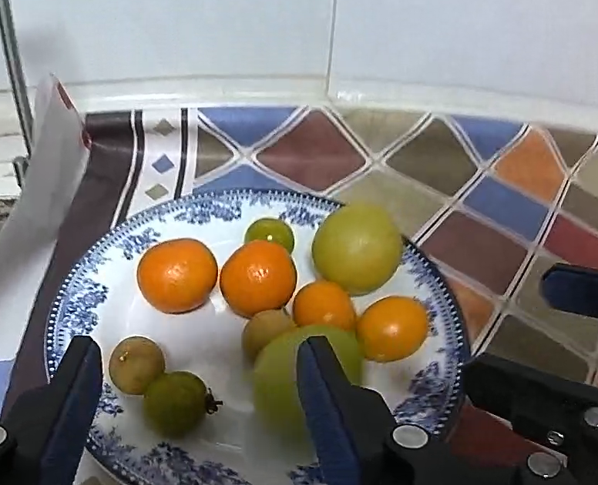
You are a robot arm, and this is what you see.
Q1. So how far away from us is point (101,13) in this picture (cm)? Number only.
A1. 30.9

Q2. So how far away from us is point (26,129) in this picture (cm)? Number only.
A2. 26.3

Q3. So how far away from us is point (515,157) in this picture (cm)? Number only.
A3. 41.3

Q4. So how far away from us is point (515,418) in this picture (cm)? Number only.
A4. 11.8

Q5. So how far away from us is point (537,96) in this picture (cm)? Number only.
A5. 42.7

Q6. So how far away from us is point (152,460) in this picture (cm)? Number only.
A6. 17.3

